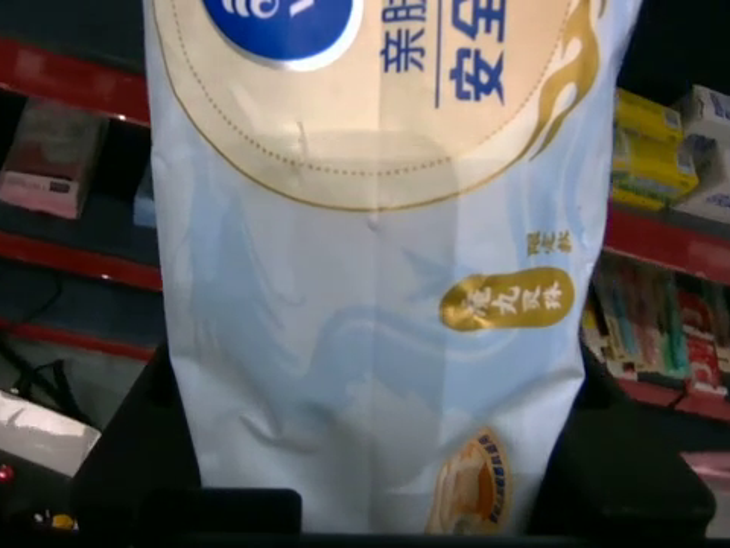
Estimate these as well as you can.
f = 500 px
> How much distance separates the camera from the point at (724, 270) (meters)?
0.480 m
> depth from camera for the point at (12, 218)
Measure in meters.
0.688 m
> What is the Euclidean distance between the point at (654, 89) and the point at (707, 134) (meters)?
0.106 m
